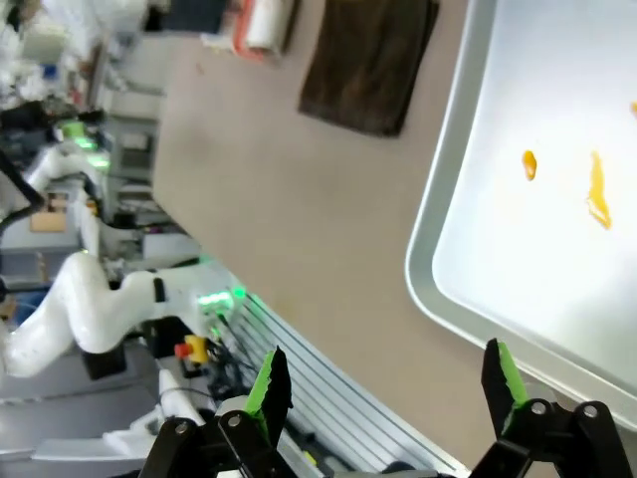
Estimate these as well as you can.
Compute the depth of the point at [149, 113] in camera coordinates. In centimeters, please.
273.9

How far away does the point at [614, 264] sit from the point where this was shot in centimeters?
20.5

How far from the point at [614, 264] is the point at [324, 372] in centimeters?
51.0

